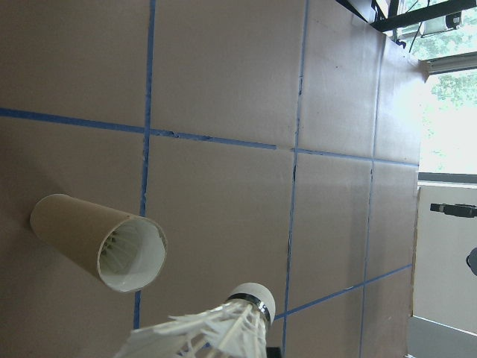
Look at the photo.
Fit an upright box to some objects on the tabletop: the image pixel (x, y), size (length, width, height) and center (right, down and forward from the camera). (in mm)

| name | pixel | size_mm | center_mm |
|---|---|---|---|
| brown cardboard tube | [125, 251] | [67, 66, 228] | [-172, 60, 393] |

